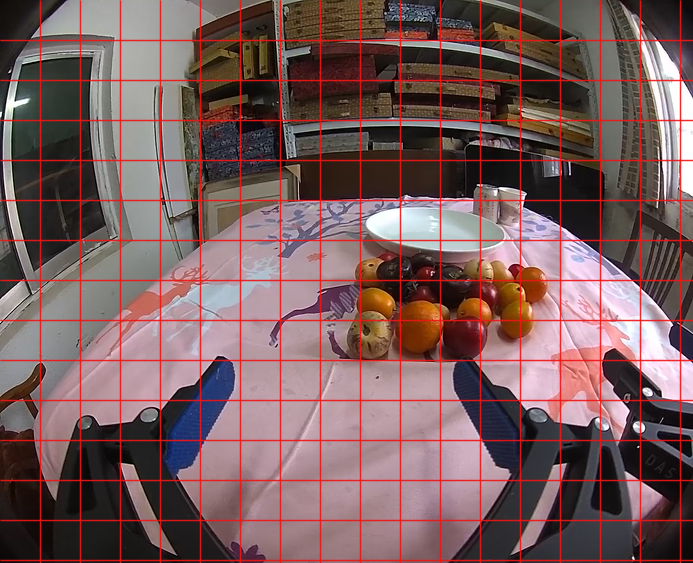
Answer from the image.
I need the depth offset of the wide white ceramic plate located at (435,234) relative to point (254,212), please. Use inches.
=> Roughly -11.7 inches
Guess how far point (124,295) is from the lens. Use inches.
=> Roughly 38.6 inches
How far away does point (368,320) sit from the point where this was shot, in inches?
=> Roughly 8.9 inches
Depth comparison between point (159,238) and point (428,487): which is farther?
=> Point (159,238)
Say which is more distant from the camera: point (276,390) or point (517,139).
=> Point (517,139)
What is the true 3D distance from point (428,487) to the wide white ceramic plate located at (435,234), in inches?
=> Roughly 17.7 inches
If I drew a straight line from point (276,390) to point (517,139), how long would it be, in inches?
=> Roughly 67.2 inches
